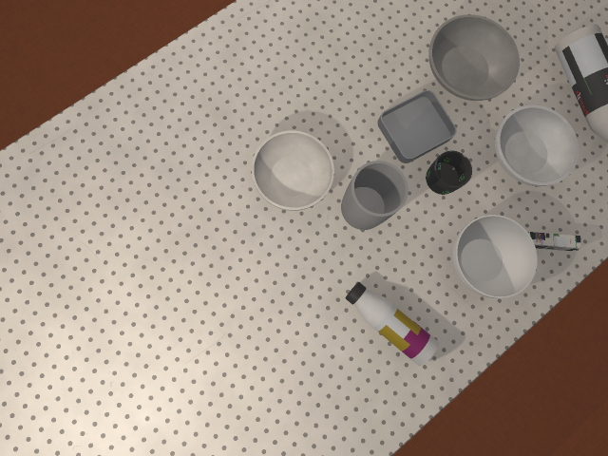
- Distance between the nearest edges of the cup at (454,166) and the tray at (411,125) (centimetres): 1.8
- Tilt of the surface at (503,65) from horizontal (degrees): 46
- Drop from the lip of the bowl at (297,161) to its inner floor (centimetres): 3.1
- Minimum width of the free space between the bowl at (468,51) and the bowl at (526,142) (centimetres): 3.0
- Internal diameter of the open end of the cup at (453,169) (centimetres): 5.0
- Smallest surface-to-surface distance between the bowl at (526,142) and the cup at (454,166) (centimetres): 5.1
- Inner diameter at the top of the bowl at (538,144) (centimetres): 11.5
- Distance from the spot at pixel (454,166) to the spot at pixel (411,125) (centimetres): 8.9
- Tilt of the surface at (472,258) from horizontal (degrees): 0
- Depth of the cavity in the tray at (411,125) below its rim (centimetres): 1.9
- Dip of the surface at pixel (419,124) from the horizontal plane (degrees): 0
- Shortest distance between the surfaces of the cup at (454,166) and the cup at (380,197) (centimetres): 6.7
